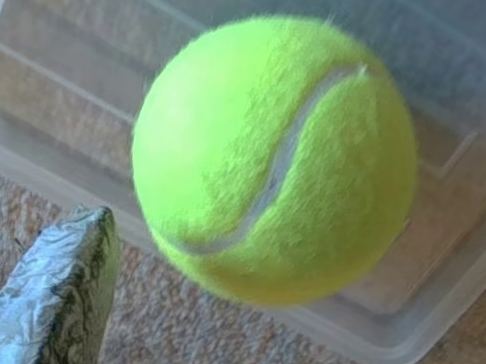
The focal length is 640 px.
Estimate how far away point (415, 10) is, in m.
0.160
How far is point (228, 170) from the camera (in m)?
0.122
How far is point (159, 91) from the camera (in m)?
0.131
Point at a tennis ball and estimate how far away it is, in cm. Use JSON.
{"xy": [274, 134], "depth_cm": 11.9}
